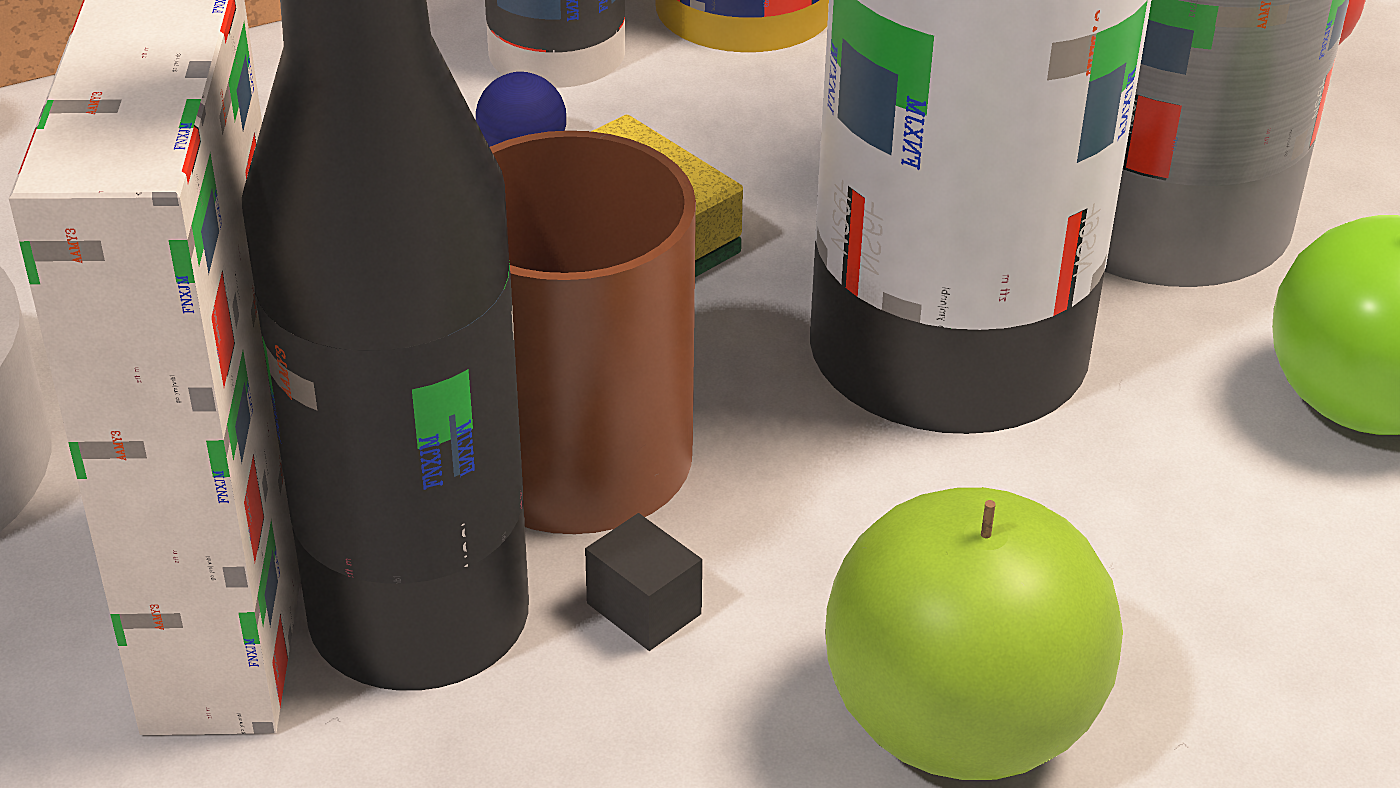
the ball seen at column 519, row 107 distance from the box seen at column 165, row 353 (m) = 0.28
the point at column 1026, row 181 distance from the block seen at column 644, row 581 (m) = 0.15
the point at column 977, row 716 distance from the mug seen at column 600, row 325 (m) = 0.14
